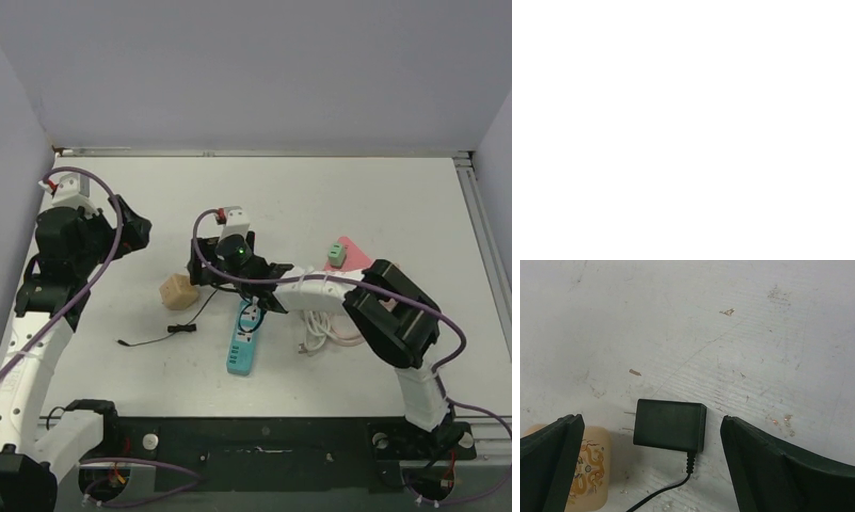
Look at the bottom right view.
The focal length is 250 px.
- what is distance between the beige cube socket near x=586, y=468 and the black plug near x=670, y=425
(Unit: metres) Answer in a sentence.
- A string stretched from the beige cube socket near x=586, y=468 to the black plug near x=670, y=425 would measure 0.063m.
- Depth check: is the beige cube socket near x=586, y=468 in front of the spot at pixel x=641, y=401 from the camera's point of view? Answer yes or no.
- yes
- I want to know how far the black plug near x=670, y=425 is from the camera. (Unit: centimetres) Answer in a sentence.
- Along the camera's viewing axis, the black plug near x=670, y=425 is 17.8cm out.
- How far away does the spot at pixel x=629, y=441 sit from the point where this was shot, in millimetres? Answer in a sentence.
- From where the picture was taken, the spot at pixel x=629, y=441 is about 210mm away.
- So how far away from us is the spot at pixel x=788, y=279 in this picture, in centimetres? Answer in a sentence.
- Along the camera's viewing axis, the spot at pixel x=788, y=279 is 20.4cm out.
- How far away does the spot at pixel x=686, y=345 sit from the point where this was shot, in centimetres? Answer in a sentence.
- The spot at pixel x=686, y=345 is at a depth of 21.3cm.
